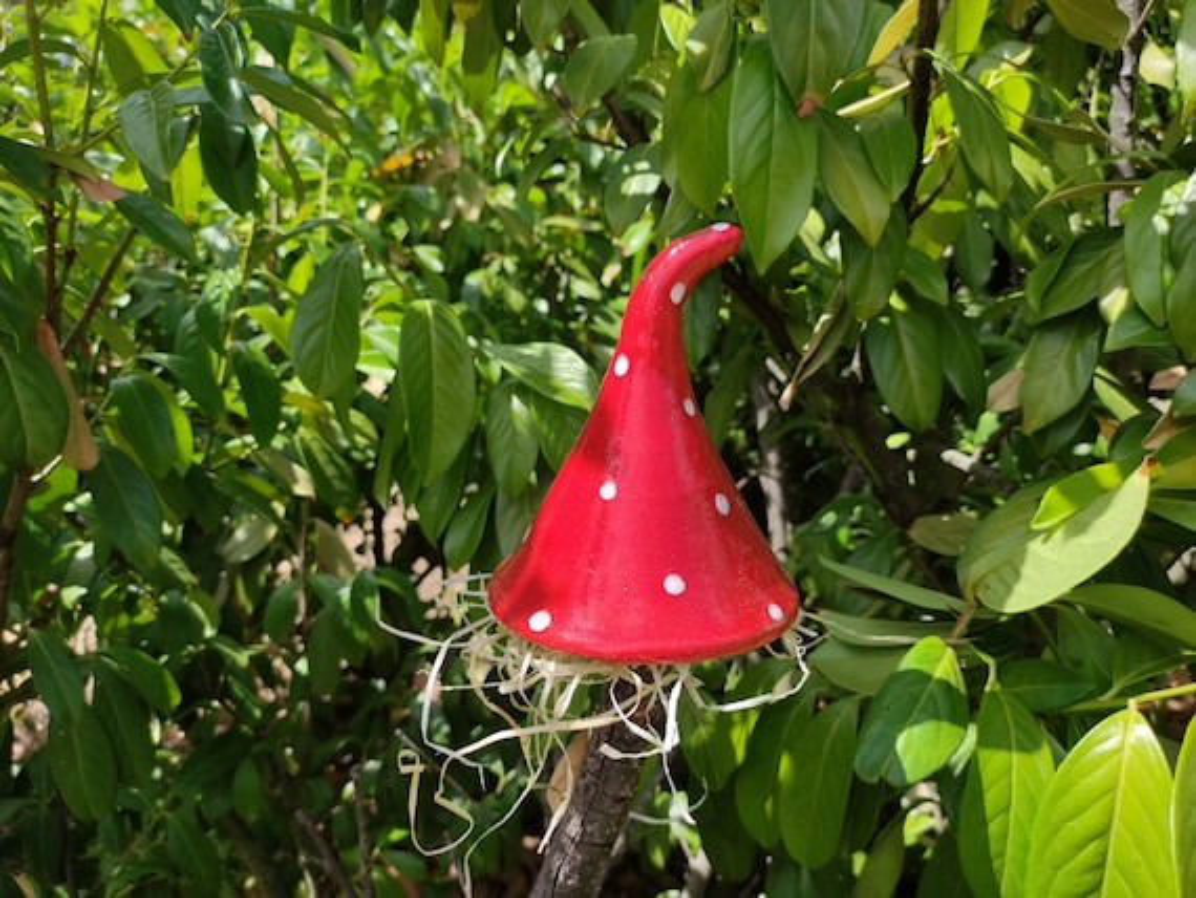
Given the sunlit leaf at (913, 718) and the thin stem at (99, 292), the farther one from the lens is the thin stem.
The distance between the lens and the red ceramic mushroom cap at (649, 506) is 23 in.
Lengthwise, the green leaf at (769, 158) comes in at around 3 in.
The depth of the green leaf at (769, 158) is 25 in.
